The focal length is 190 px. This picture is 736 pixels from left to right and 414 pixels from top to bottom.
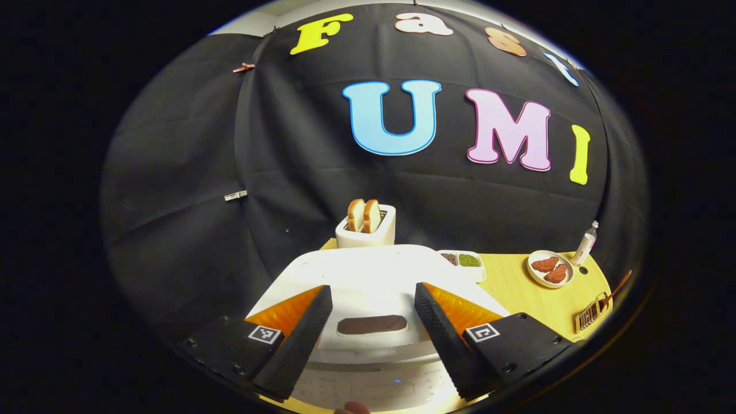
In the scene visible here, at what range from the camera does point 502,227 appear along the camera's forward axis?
53.9 centimetres

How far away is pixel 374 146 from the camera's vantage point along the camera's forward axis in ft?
1.822

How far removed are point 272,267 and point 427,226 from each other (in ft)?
2.493

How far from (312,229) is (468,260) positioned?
23.75 inches

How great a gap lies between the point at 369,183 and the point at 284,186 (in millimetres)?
351

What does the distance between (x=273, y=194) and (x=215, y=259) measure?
1.390ft

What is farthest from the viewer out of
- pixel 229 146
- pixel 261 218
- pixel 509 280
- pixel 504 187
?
pixel 261 218

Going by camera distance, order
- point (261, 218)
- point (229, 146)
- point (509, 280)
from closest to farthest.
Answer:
point (509, 280) < point (229, 146) < point (261, 218)

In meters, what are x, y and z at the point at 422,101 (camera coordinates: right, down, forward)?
(0.169, -0.389, 0.462)

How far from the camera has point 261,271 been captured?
2.506 feet

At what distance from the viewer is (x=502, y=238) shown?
551mm

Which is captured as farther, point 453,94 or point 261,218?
point 261,218

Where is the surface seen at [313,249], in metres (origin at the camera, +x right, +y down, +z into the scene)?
(-0.251, 0.198, 0.784)

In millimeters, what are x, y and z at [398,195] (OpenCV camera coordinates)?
(97, -60, 600)

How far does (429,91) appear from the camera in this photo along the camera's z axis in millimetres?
440

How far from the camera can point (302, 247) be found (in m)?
0.789

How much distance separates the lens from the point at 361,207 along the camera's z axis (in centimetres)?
50.6

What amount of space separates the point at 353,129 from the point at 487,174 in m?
0.470

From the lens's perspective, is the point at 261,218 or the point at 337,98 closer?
the point at 337,98

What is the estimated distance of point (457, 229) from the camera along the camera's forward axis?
0.590 m

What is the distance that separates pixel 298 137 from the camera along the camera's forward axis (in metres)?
0.595

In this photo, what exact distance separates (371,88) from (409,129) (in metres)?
0.209

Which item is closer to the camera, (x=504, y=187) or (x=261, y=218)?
(x=504, y=187)
